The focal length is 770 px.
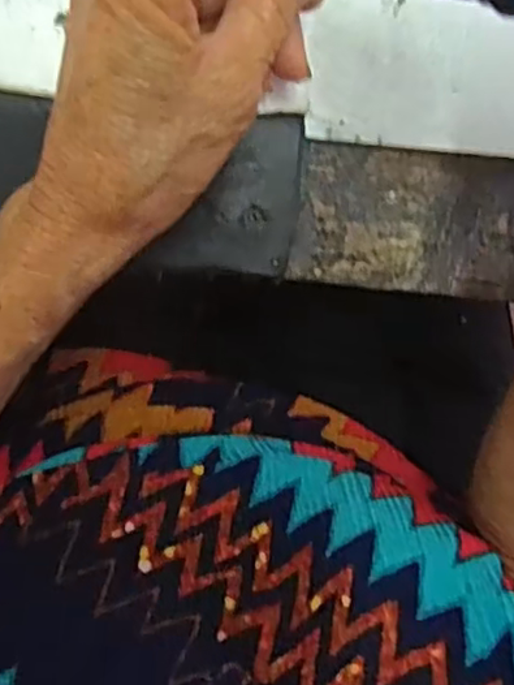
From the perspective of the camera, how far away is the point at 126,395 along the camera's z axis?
34.7 centimetres

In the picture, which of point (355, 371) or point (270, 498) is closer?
point (270, 498)

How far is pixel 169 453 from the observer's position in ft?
1.010

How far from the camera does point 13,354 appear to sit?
0.213 metres

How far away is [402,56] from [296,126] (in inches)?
1.87

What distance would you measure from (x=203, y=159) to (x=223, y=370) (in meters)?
0.187

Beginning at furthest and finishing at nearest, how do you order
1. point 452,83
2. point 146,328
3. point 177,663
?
point 146,328
point 452,83
point 177,663

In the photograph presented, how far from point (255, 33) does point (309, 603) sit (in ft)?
0.587

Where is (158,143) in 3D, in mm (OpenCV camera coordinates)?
(-26, -52, 194)

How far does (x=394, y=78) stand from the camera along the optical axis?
0.267 m

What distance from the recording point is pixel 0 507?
0.944 ft

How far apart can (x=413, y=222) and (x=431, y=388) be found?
0.400ft

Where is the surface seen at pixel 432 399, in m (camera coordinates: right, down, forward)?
(0.083, 0.025, 0.386)

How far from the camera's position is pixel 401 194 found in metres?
0.286

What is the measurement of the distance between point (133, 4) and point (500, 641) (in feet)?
0.694

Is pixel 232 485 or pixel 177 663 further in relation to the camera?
pixel 232 485

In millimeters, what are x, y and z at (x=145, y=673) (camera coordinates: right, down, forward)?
(-33, 93, 239)

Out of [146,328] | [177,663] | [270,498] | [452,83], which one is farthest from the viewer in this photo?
[146,328]

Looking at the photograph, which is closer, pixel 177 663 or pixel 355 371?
pixel 177 663

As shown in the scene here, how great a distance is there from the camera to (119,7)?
179 mm

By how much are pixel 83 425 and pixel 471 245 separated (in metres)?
0.171

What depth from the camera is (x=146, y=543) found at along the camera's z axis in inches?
10.95

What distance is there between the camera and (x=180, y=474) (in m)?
0.290
